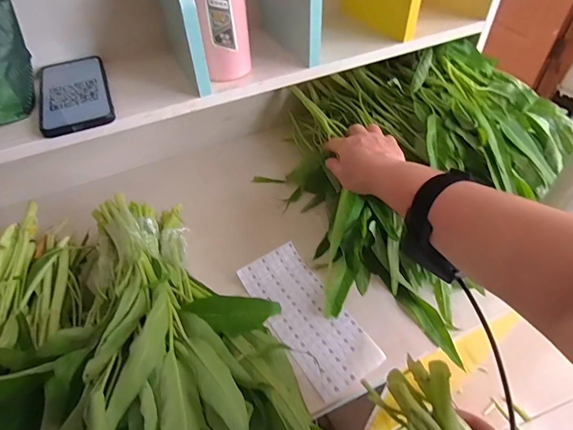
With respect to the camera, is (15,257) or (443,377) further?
(15,257)

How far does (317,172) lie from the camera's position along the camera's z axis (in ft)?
1.952

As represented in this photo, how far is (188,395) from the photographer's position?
29.2cm

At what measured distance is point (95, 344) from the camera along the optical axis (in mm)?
304

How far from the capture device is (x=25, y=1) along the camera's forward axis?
446 mm

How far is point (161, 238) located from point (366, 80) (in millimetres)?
407

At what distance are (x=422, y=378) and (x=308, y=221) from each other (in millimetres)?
310

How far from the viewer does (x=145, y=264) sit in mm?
381

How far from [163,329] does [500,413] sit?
1.147 meters

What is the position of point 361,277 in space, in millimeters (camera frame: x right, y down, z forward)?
(98, 81, 485)

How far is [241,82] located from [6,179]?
413 millimetres

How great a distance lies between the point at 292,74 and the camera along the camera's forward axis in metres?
0.474

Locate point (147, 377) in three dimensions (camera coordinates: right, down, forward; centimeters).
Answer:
(-11.0, 12.9, 28.7)

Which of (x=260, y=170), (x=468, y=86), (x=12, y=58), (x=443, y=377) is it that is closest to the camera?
(x=443, y=377)

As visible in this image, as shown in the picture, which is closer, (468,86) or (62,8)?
(62,8)

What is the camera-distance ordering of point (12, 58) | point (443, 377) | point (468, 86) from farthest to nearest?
point (468, 86)
point (12, 58)
point (443, 377)

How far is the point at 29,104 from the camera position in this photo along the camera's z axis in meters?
0.424

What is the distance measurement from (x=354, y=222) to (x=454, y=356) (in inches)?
7.74

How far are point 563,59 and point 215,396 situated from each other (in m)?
2.448

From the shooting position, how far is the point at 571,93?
2009 millimetres

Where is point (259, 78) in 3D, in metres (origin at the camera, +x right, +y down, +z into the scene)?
(-0.035, -0.174, 0.468)

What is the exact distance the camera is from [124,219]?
0.448m

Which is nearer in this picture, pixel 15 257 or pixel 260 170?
pixel 15 257
